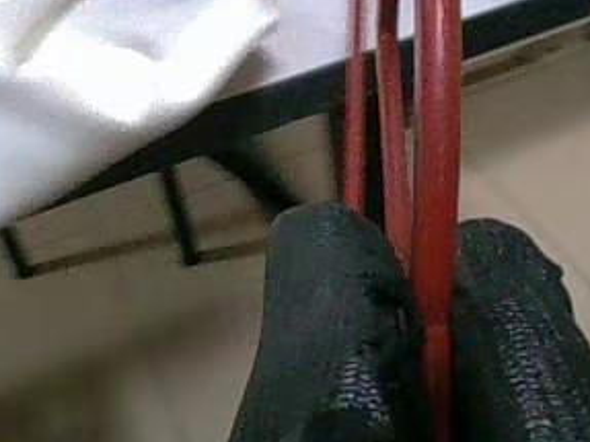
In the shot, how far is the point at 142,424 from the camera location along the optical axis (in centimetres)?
95.6

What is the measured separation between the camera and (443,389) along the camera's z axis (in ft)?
0.218

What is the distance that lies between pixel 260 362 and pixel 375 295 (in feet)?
0.038

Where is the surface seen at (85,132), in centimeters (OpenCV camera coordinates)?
(-5.0, -2.1, 20.4)

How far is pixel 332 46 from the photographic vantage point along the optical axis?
256 mm

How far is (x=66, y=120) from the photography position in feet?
0.659

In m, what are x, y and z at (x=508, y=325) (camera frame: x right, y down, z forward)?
(0.017, 0.008, 0.067)

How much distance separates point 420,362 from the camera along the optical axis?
0.066 metres

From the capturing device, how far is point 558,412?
0.198 ft

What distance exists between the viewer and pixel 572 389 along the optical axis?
0.062 metres

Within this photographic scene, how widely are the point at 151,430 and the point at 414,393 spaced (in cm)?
93.0

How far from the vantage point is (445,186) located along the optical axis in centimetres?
6.8

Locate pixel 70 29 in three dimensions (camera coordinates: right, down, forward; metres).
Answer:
(-0.055, -0.047, 0.207)

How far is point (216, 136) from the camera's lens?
0.826ft
